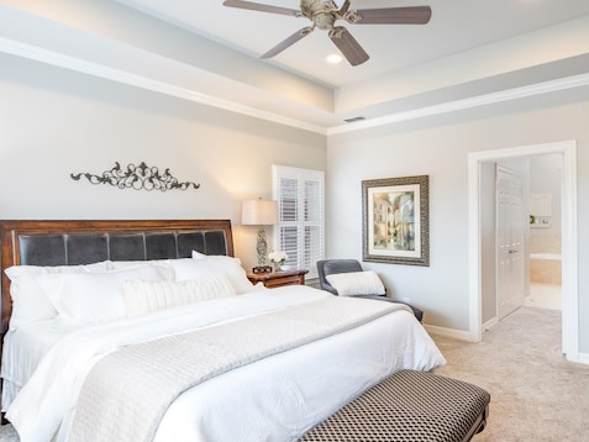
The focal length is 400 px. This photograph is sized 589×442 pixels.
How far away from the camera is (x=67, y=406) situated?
6.61ft

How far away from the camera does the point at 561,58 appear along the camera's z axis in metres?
3.20

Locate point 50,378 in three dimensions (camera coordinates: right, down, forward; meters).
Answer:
(-1.25, 0.80, 2.13)

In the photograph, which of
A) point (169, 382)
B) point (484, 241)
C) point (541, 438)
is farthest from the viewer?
point (484, 241)

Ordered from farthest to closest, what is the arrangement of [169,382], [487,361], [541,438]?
[487,361] → [541,438] → [169,382]

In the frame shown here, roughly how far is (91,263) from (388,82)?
11.3 ft

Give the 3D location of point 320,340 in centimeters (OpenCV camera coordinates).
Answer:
(15, 66, 220)

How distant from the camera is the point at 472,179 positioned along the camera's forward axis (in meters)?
4.33

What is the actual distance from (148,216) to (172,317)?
160 cm

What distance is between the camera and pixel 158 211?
3.91 m

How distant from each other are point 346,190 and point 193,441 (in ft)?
14.2

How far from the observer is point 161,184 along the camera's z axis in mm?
3924

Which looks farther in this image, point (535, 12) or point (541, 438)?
point (535, 12)

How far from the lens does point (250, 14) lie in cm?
313

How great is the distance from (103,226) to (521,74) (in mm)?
4003

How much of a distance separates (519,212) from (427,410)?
5131mm

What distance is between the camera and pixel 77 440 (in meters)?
1.83

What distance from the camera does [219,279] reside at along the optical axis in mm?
3290

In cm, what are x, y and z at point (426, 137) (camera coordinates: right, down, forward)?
(160, -101, 470)

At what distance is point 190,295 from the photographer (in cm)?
300

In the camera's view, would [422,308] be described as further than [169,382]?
Yes

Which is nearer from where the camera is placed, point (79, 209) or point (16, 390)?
point (16, 390)

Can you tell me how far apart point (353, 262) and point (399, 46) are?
103 inches
